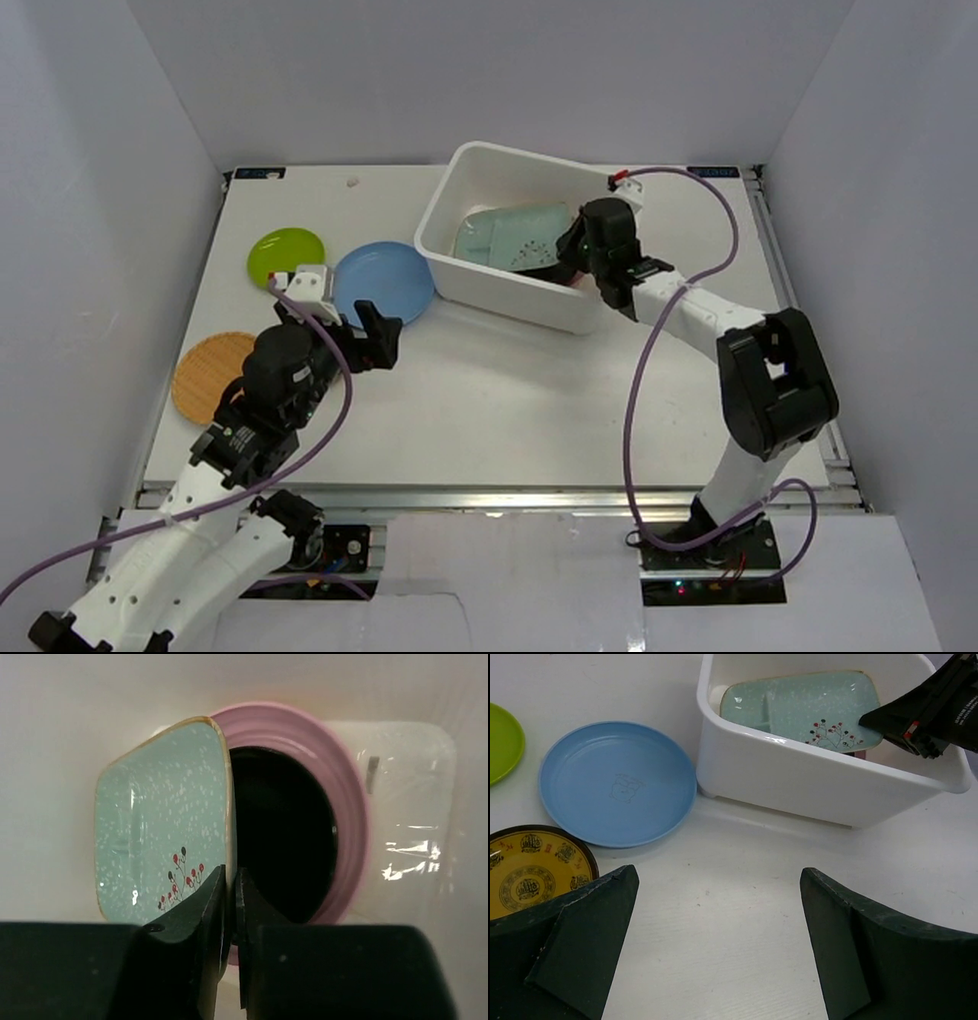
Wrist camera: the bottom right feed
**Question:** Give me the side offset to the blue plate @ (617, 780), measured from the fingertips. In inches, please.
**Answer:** left 6.0

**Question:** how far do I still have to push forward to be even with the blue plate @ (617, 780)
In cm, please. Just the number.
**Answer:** 24.7

